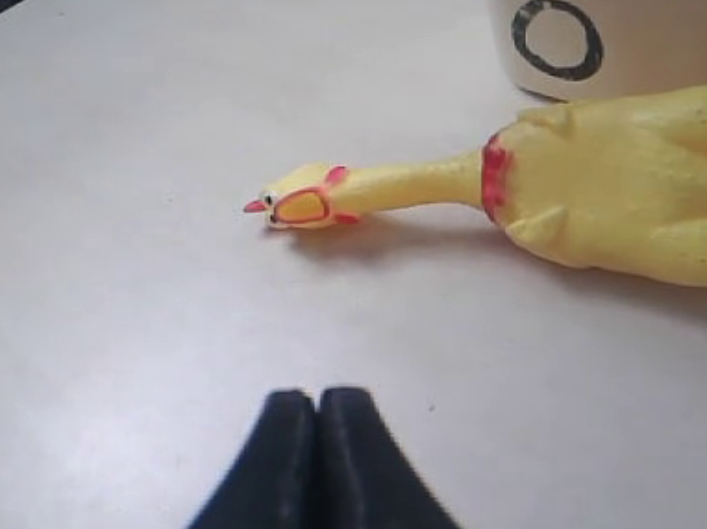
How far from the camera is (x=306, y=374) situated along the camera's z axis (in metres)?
0.47

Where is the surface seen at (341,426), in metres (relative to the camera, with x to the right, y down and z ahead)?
(-0.001, 0.018, 0.104)

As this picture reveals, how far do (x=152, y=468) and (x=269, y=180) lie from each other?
0.22 m

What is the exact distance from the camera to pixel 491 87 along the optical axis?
0.62 metres

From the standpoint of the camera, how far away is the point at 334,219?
0.53 meters

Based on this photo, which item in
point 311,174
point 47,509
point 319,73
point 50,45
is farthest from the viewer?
point 50,45

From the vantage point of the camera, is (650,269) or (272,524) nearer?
(272,524)

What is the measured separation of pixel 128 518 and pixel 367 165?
0.878ft

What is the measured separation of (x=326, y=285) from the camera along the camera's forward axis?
51.2cm

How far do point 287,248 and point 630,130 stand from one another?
0.21m

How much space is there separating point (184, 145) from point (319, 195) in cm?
18.0

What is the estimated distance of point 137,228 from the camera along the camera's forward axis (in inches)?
23.61

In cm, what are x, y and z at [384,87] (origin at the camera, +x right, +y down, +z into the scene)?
(2.2, -12.8, 65.5)

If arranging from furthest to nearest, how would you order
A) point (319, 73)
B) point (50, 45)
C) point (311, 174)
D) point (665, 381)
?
point (50, 45) → point (319, 73) → point (311, 174) → point (665, 381)

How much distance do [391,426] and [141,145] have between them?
346mm

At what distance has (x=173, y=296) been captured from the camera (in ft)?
1.76

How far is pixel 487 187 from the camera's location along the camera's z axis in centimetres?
47.3

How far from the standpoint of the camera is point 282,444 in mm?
100

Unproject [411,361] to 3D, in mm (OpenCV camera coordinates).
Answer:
(29, 48, 456)

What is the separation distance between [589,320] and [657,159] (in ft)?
0.27

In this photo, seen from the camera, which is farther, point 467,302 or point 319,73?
point 319,73

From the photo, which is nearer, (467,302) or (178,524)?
(178,524)

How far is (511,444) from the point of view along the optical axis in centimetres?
40.8
